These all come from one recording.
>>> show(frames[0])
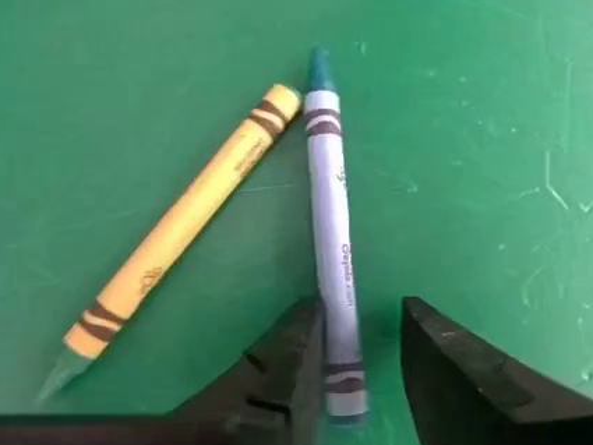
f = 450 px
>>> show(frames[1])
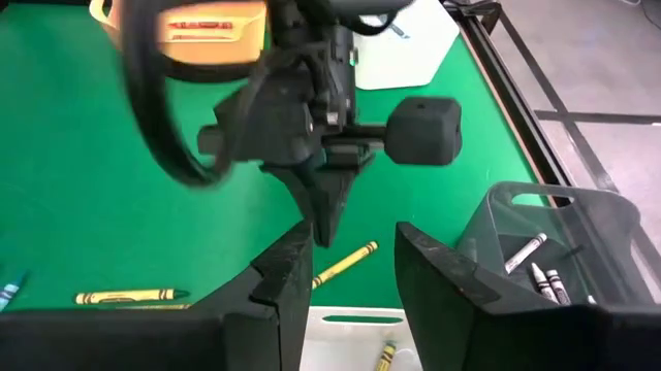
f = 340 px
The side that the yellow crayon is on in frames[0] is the left.
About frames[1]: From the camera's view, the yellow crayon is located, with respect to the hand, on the left.
